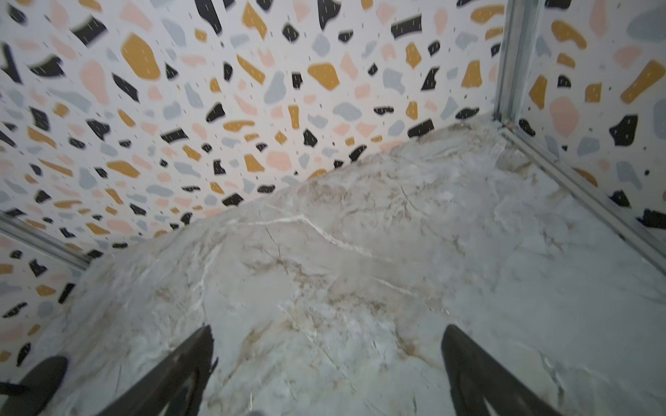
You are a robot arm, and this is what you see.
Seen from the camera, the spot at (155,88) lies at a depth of 438mm.
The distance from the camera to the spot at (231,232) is 551mm.
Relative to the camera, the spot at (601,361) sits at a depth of 221mm.
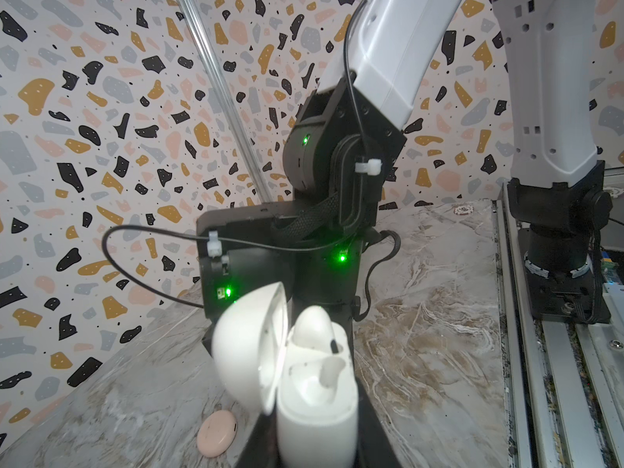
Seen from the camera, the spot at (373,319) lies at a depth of 412mm.
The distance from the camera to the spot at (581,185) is 283mm.
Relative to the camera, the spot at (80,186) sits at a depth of 570mm.
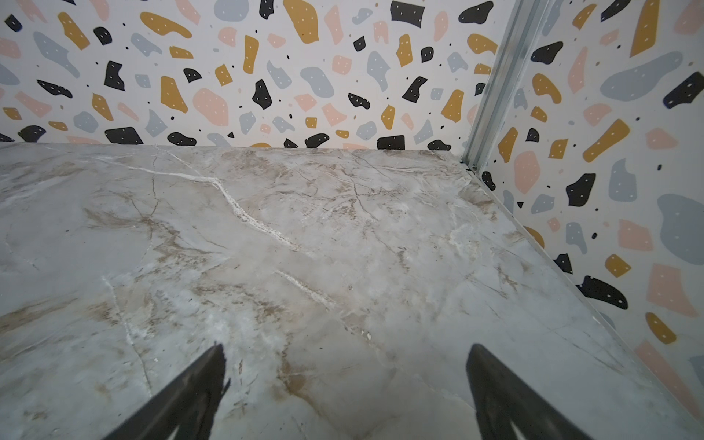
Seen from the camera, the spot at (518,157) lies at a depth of 418mm.
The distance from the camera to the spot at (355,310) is 220mm.
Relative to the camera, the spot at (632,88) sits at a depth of 269mm.
